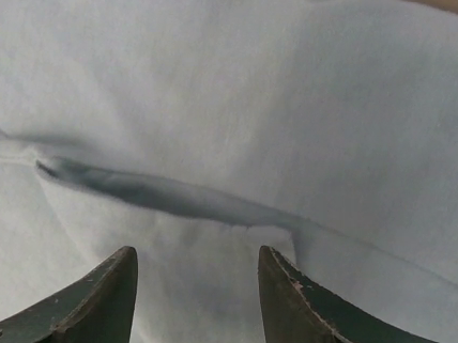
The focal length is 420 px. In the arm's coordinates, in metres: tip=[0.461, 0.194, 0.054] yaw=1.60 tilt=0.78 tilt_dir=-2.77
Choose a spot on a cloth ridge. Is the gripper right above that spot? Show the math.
Cloth ridge: at (197, 237)
Going straight down, the gripper lands at: (217, 238)
Offset right in the image: about -0.008 m
Offset up in the image: about 0.000 m
Image right, in the arm's axes = (cos(yaw), sin(yaw)) = (cos(1.60), sin(1.60)) = (-0.029, 1.000)
Image up, in the arm's axes = (-sin(yaw), cos(yaw)) = (-1.000, -0.029)
Move = offset right * image right + offset up * image up = -0.008 * (-0.029, 1.000) + 0.000 * (-1.000, -0.029) = (0.000, -0.008) m
New position = tip + move = (0.461, 0.194) + (0.000, -0.008) = (0.461, 0.186) m
Length of the move = sqrt(0.000^2 + (-0.008)^2) = 0.008 m
Lined up (within 0.02 m)? 0.008 < 0.02, so yes
